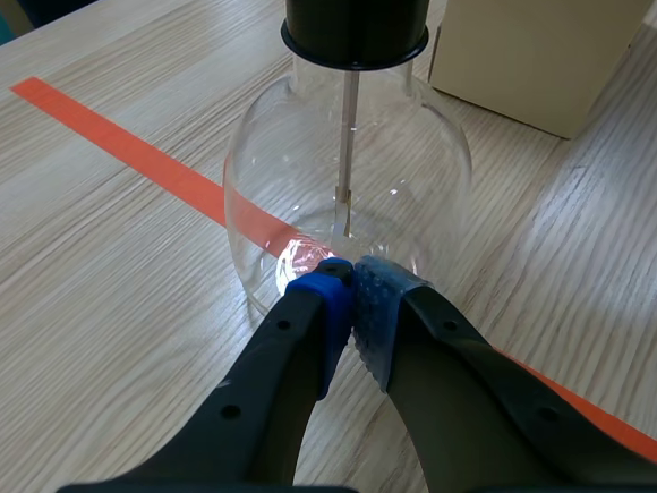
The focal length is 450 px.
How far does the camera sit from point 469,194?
0.790 ft

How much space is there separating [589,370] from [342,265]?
128 millimetres

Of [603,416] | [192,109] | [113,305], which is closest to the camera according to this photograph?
[603,416]

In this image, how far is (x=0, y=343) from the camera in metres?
0.190

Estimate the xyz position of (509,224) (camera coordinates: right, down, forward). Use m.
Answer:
(0.092, -0.011, 0.229)

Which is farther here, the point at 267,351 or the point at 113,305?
the point at 113,305

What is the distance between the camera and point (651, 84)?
0.981ft

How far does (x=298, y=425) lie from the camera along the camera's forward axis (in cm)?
8.9

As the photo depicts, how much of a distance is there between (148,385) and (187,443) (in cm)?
13.4

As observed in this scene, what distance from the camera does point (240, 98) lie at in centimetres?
29.5

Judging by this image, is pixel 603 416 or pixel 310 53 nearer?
pixel 310 53

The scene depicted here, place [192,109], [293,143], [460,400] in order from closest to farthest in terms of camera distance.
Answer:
[460,400] → [293,143] → [192,109]

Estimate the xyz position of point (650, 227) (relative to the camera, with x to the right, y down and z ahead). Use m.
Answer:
(0.163, -0.010, 0.227)

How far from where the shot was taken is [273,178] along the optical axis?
0.465 ft

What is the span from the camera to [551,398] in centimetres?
6.9

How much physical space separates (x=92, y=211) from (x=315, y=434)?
0.549 ft

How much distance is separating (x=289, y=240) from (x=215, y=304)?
0.071 metres

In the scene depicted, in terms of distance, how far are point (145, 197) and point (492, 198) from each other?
0.615 feet

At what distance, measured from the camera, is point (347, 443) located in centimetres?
16.4

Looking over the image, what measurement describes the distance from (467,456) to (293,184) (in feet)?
0.299

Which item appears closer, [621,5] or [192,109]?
[621,5]

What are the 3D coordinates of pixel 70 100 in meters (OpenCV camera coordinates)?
(-0.174, -0.099, 0.298)

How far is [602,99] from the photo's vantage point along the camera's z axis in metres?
0.291
